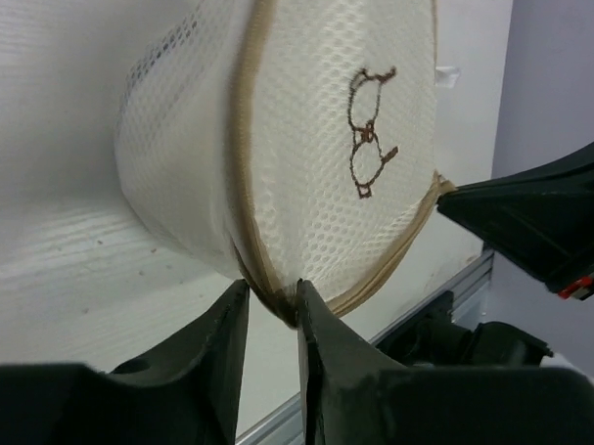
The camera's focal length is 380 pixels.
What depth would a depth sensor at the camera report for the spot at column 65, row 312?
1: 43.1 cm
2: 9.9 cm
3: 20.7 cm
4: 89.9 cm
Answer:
3: 20.7 cm
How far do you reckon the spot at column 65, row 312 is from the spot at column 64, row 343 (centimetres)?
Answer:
1.8 cm
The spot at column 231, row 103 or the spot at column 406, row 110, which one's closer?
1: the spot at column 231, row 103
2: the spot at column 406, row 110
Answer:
1: the spot at column 231, row 103
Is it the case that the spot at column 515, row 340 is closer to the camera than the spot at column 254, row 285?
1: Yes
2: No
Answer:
2: No
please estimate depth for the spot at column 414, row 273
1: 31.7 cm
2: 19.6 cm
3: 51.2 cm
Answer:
3: 51.2 cm
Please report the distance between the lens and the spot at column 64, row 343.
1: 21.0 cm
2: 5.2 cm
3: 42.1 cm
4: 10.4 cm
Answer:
1: 21.0 cm
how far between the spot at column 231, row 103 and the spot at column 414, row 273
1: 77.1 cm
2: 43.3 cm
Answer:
2: 43.3 cm
